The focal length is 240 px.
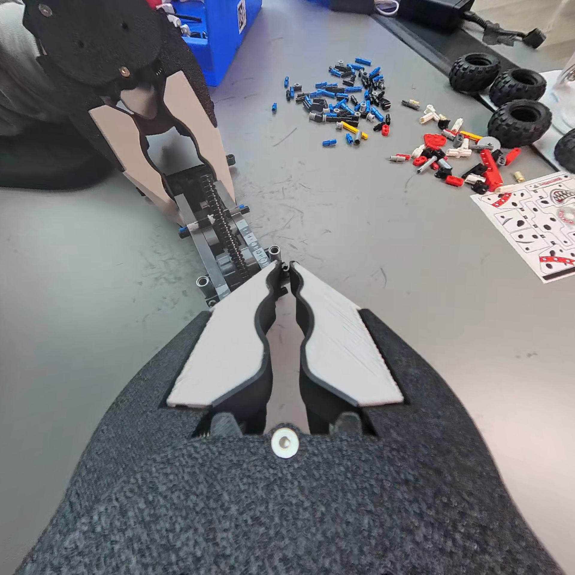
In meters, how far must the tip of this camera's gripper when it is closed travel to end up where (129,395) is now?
0.107

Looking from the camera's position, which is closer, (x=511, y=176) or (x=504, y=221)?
(x=504, y=221)

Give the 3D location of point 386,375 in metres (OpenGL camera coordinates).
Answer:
(0.029, -0.026, -0.071)

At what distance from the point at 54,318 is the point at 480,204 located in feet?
1.330

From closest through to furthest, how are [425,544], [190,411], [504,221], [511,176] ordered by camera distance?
[425,544] → [190,411] → [504,221] → [511,176]

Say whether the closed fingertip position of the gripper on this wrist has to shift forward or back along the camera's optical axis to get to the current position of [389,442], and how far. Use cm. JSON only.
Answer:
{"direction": "back", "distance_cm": 9.7}

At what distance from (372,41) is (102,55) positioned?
42.0 centimetres

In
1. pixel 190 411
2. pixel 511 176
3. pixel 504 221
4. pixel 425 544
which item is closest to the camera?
pixel 425 544

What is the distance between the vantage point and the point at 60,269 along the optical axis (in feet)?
0.703

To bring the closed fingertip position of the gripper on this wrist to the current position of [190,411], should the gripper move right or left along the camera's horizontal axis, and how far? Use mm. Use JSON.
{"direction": "left", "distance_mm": 25}

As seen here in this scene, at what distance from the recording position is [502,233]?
0.761 feet

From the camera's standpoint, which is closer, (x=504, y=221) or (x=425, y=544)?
(x=425, y=544)

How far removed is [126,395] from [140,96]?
231 millimetres

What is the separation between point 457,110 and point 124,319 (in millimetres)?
451

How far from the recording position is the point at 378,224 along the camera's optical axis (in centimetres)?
23.7

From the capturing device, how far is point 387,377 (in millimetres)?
70

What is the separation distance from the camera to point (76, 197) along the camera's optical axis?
0.249 m

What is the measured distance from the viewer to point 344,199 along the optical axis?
0.820ft

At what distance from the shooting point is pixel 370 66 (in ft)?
1.167

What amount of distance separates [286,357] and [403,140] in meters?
0.287

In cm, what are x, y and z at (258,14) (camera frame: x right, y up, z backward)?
(-5.1, 47.9, -42.4)

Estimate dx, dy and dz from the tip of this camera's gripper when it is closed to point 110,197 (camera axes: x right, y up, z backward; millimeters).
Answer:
(-183, 78, -97)

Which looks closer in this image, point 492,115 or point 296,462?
point 296,462

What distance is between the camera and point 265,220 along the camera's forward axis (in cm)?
23.8

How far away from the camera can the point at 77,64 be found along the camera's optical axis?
157 millimetres

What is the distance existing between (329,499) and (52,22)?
272mm

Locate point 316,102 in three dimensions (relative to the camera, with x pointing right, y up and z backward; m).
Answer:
(0.039, 0.243, -0.317)
